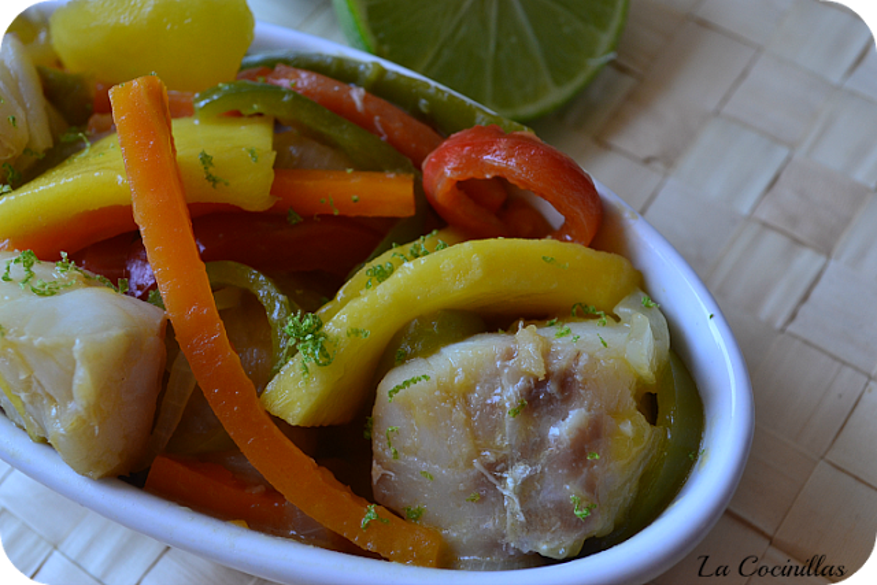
Question: How long is the julienned carrot at (217, 347) in reality?
Answer: 7.9 cm

Question: Between the white fish chunk at (521, 436) and the green pepper skin at (395, 89), which is further from where the shot was taken?
Answer: The green pepper skin

Question: Width of the white fish chunk at (521, 436) please.
Answer: 3.4 cm

